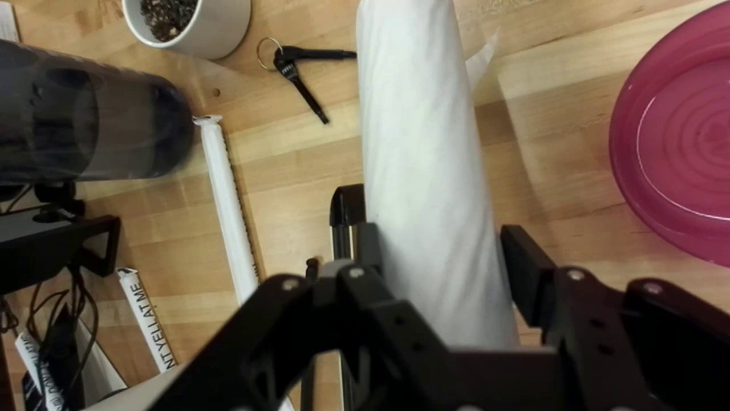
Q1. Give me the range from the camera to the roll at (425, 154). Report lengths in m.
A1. 0.15 m.

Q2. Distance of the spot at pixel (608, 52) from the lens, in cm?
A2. 24 cm.

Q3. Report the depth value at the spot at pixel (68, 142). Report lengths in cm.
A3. 27 cm.

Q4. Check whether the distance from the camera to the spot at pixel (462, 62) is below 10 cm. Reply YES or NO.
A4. NO.

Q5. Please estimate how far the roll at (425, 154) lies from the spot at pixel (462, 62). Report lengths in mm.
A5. 50 mm.

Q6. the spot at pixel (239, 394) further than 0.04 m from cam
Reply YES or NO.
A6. YES.

